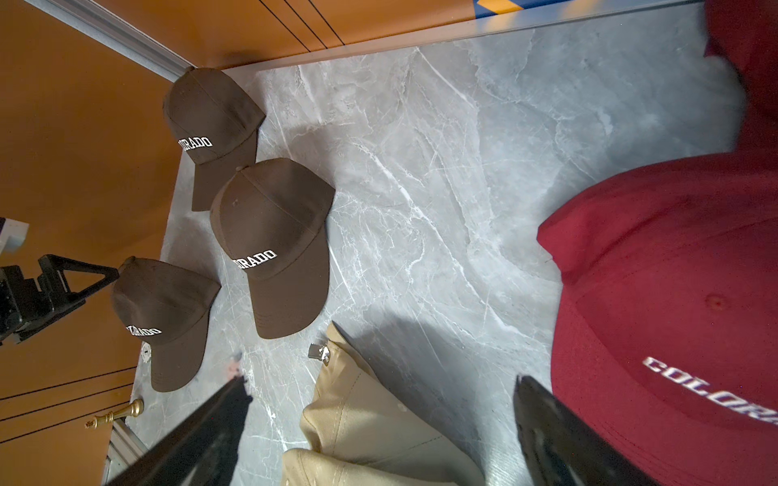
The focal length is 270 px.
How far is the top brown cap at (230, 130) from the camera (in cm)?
43.9
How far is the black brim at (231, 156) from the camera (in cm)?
47.3
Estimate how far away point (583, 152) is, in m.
0.260
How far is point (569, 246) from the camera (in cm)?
21.7
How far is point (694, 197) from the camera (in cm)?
15.4
